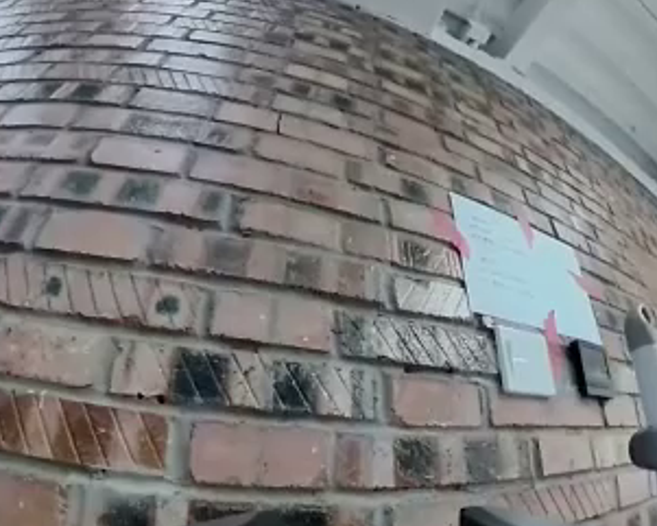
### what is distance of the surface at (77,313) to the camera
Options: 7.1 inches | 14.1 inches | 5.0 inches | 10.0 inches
10.0 inches

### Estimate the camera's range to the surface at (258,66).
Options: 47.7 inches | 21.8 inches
21.8 inches

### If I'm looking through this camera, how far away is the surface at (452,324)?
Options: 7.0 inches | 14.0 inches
14.0 inches

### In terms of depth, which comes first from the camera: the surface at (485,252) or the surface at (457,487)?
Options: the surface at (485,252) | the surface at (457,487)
the surface at (457,487)

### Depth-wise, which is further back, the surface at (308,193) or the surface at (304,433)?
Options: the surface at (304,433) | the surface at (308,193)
the surface at (308,193)

